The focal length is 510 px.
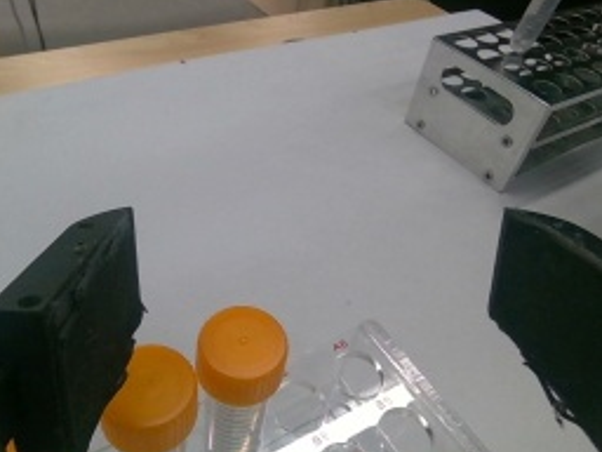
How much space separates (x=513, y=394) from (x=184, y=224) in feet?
0.650

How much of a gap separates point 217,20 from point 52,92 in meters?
1.897

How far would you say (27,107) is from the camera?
1.195 ft

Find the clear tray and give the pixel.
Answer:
(400, 446)

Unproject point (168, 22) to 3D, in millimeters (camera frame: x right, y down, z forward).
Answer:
(-543, -827, 2038)

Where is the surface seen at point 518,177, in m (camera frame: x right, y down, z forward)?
(0.161, -0.036, 0.393)

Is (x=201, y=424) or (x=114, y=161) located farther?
(x=114, y=161)

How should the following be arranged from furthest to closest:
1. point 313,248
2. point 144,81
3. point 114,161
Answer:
point 144,81 > point 114,161 > point 313,248

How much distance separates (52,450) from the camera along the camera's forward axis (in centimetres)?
6.6

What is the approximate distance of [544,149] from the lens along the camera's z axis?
0.373 m

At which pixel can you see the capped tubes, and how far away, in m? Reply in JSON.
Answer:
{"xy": [241, 394], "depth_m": 0.110}

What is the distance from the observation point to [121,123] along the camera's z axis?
368 mm

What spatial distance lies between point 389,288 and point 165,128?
0.200 m

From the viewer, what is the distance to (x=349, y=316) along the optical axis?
273 mm

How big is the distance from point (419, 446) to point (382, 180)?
0.764 ft

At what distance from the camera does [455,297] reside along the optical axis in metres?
0.296

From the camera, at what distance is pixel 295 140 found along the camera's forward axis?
38.5 cm

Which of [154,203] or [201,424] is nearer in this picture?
[201,424]

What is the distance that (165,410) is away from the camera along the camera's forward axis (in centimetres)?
9.9
